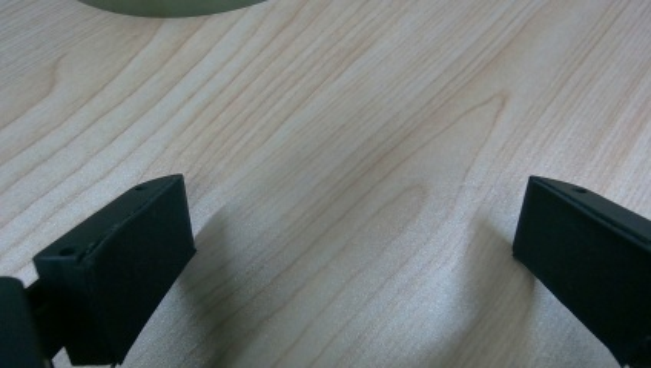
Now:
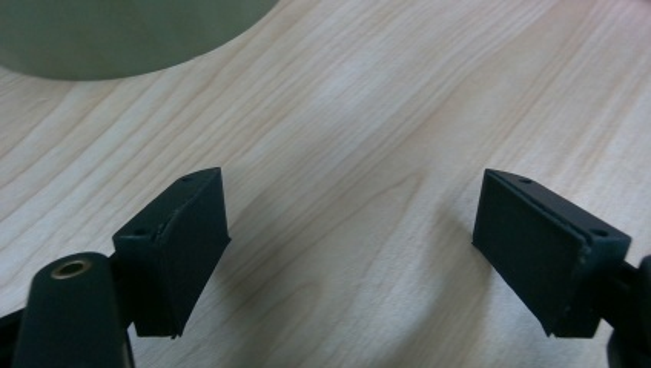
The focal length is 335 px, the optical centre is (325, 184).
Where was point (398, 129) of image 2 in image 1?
[474, 57]
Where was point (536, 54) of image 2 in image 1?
out of view
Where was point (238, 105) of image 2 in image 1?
[322, 37]
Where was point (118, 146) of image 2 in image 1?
[214, 73]
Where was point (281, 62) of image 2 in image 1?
[357, 0]
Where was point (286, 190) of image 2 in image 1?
[377, 109]
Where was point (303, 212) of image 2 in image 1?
[395, 127]
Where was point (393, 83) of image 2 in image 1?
[465, 19]
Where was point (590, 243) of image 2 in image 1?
on the gripper
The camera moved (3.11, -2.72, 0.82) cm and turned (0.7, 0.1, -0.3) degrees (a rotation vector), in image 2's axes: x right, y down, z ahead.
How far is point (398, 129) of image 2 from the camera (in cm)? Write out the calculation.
Same point in image 1: (474, 57)
Lens distortion: small
Without the rotation = (474, 57) rotated by (-0.7, -0.1, 0.3) degrees = (473, 63)
Parallax in x = 473 - 398 = 75 px
Pixels from centre = 473 - 325 = 148 px
Depth = (focal length * move right - pixels from centre * move ahead) / parallax = (335 * 3.11 - 148 * 0.82) / 75 = (1041.85 - 121.36) / 75 = 920.49 / 75 = 12.3 cm
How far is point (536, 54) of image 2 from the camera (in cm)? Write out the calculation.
Same point in image 1: out of view, so can't triangulate
Depth by eye: about 13.6 cm
